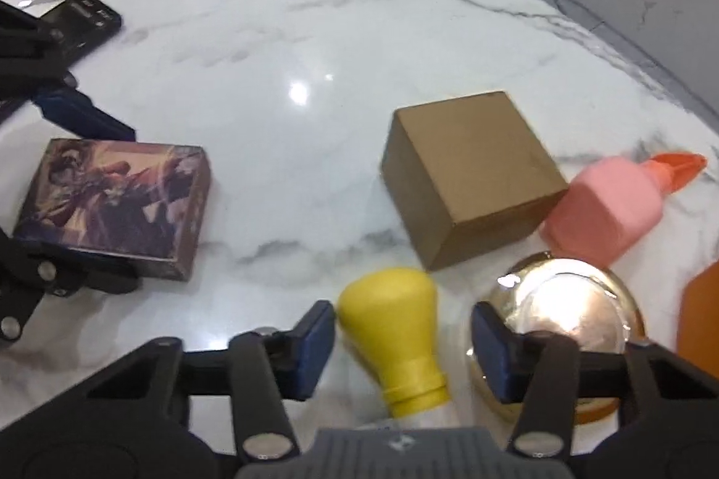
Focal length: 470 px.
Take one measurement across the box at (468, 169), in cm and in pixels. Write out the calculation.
Real size ≈ 6.9 cm
Edges: (394, 203), (537, 139)
Apparent size = √((537 - 394)² + (203 - 139)²) = 157 px
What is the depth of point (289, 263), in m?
0.194
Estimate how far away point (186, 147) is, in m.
0.188
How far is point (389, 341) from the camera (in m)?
0.141
